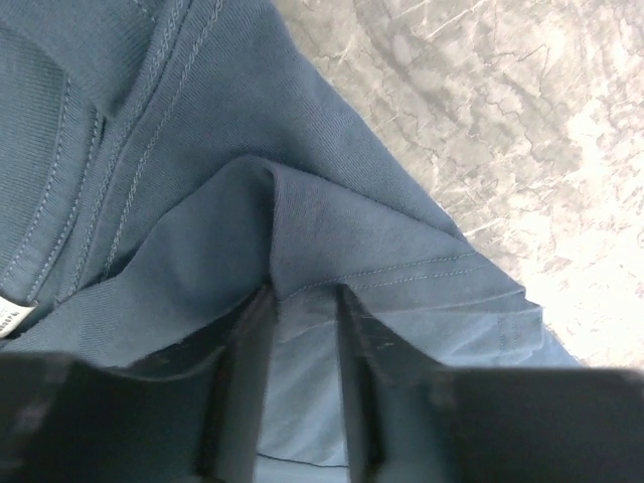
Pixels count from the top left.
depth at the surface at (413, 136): 14 cm
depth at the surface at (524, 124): 16 cm
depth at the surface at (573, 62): 15 cm
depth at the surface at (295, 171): 12 cm
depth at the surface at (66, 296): 12 cm
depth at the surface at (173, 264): 12 cm
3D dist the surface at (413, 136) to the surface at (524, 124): 5 cm
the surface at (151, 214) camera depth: 12 cm
